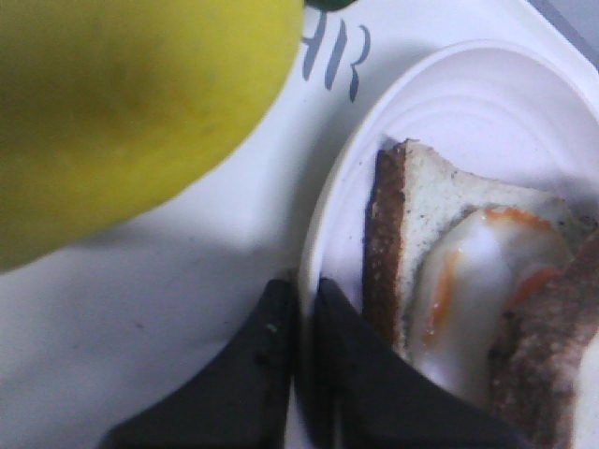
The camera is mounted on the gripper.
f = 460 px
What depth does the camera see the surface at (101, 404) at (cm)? Its depth is about 10.1 centimetres.
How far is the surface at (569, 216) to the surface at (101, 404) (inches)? Looks like 7.4 inches.
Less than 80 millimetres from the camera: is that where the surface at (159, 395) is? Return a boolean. False
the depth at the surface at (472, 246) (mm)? I'd estimate 159 millimetres.
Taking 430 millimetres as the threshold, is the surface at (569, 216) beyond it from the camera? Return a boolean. False
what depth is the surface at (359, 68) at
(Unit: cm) It's about 17.0 centimetres away.
